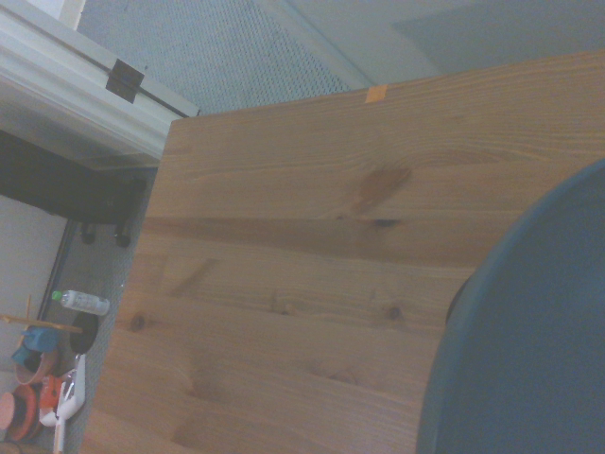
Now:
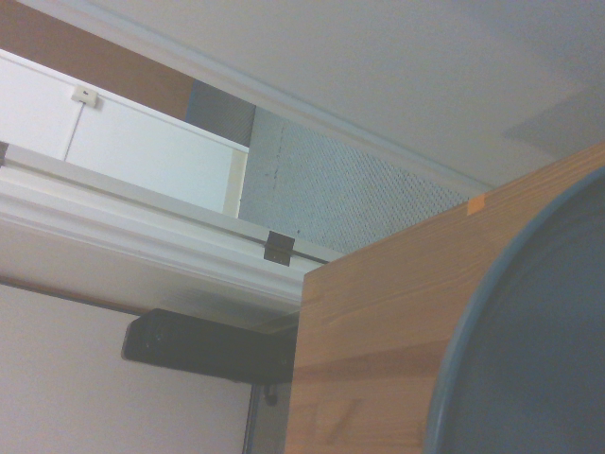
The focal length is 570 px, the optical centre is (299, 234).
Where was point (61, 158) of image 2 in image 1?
out of view
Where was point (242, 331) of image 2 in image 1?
[67, 162]
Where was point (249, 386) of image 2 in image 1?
[64, 220]
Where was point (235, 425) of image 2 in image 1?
[43, 255]
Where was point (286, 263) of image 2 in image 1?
[130, 99]
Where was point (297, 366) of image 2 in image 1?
[148, 215]
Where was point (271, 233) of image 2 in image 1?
[119, 61]
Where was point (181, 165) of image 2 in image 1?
out of view
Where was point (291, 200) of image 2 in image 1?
[144, 29]
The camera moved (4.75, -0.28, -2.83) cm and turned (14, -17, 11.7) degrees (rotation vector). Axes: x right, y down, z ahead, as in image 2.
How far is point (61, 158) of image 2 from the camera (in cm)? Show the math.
In image 1: out of view, so can't triangulate
Depth by eye ≈ 315.5 cm
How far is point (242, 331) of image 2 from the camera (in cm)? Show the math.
In image 1: (67, 162)
Lens distortion: small
With the camera's turn undone = (67, 162) rotated by (-14, 17, -11.7) degrees = (251, 331)
Parallax in x = 251 − 242 = 9 px, too small to triangulate
Depth by eye ≈ 217.8 cm
